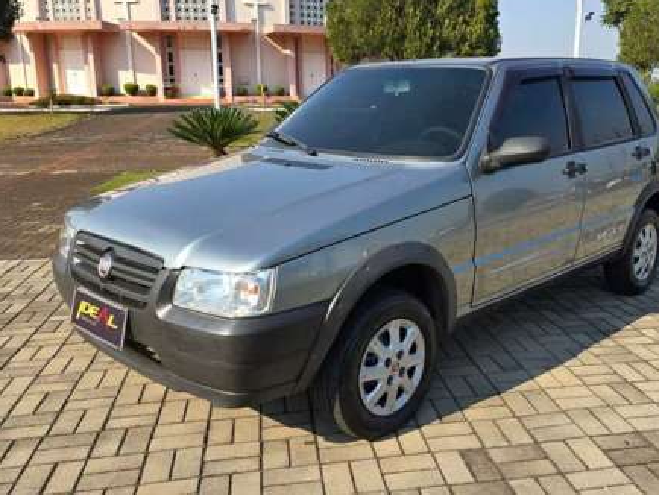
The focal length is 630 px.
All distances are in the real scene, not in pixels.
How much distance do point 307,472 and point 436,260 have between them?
1.19 m

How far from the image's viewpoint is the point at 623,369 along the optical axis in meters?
3.91

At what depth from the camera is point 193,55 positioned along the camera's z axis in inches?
2053

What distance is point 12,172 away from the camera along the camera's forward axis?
565 inches

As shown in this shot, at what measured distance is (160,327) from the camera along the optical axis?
2753mm

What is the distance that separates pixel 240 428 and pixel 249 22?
5287 cm

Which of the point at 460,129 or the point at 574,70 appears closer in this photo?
the point at 460,129

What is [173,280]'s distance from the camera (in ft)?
8.95

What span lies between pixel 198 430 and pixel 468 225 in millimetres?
1791

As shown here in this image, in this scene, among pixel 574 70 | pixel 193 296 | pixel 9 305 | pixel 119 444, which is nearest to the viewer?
pixel 193 296

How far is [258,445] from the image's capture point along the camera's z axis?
3.24m

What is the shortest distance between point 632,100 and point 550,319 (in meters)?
1.89

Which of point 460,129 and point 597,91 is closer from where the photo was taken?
point 460,129

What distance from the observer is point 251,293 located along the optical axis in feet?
8.48

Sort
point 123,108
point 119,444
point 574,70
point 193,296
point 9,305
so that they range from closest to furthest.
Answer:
1. point 193,296
2. point 119,444
3. point 574,70
4. point 9,305
5. point 123,108

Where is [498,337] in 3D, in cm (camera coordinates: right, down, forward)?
(121, 64, 443)

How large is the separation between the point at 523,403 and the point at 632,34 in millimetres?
33791

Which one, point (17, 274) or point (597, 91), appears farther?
point (17, 274)

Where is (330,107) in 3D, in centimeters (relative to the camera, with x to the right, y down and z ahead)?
(1, -94, 422)

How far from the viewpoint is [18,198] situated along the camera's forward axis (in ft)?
35.6

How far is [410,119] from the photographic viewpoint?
3.75 meters

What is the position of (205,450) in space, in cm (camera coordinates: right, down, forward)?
(-61, 100, 322)

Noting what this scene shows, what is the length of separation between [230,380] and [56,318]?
116 inches
